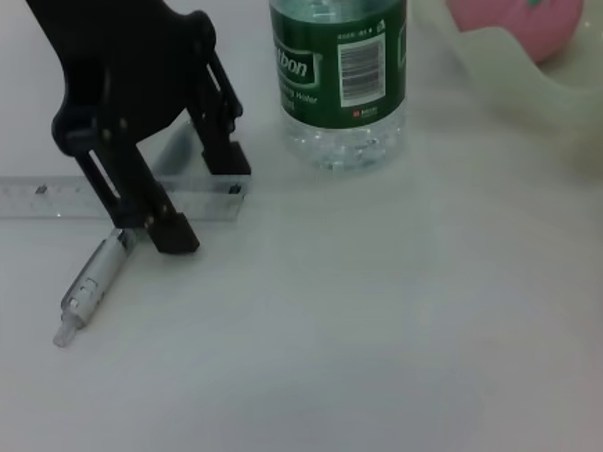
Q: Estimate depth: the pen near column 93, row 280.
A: Depth: 352 mm.
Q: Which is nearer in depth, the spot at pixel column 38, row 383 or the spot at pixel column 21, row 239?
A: It's the spot at pixel column 38, row 383.
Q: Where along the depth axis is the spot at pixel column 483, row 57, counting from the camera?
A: 388 mm, roughly.
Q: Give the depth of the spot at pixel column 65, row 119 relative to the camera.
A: The spot at pixel column 65, row 119 sits about 311 mm away.
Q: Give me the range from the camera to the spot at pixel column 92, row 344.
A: Estimated at 339 mm.
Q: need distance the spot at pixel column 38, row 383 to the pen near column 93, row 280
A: approx 49 mm
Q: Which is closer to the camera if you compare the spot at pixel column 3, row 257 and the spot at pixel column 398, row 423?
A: The spot at pixel column 398, row 423 is in front.
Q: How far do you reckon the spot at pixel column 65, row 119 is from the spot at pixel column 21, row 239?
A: Close to 100 mm.
